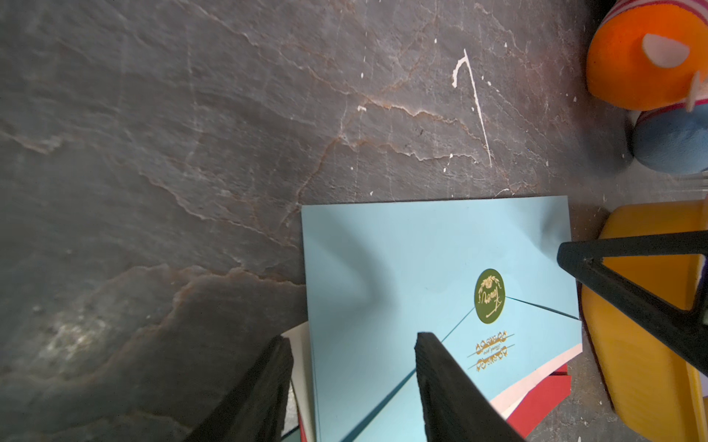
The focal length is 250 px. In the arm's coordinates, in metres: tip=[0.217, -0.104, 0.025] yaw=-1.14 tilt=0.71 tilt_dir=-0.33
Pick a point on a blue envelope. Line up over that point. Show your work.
Blue envelope: pixel (402, 260)
Going straight down, the gripper lands at: (338, 337)
Error right in the image ~ 0.036 m
Error up in the image ~ 0.028 m
Image right, in the arm's axes = (cos(yaw), sin(yaw)) = (cos(-1.14), sin(-1.14)) = (0.418, -0.909)
Image up, in the arm's axes = (-sin(yaw), cos(yaw)) = (0.909, 0.418)
Move = error right * image right + error up * image up = 0.036 * (0.418, -0.909) + 0.028 * (0.909, 0.418) = (0.041, -0.021) m
Target = tip + move = (0.217, -0.104) + (0.041, -0.021) = (0.258, -0.125) m
Distance to move = sqrt(0.041**2 + (-0.021)**2) = 0.046 m
Lined up already (within 0.02 m)? 0.046 >= 0.02, so no
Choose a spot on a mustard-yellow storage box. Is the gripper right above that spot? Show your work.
Mustard-yellow storage box: pixel (644, 363)
Going straight down, the gripper lands at: (338, 337)
Error right in the image ~ 0.267 m
Error up in the image ~ -0.068 m
Image right, in the arm's axes = (cos(yaw), sin(yaw)) = (cos(-1.14), sin(-1.14)) = (0.418, -0.909)
Image up, in the arm's axes = (-sin(yaw), cos(yaw)) = (0.909, 0.418)
Move = error right * image right + error up * image up = 0.267 * (0.418, -0.909) + (-0.068) * (0.909, 0.418) = (0.050, -0.271) m
Target = tip + move = (0.217, -0.104) + (0.050, -0.271) = (0.267, -0.375) m
Distance to move = sqrt(0.050**2 + (-0.271)**2) = 0.276 m
Lined up (within 0.02 m)? 0.276 >= 0.02, so no
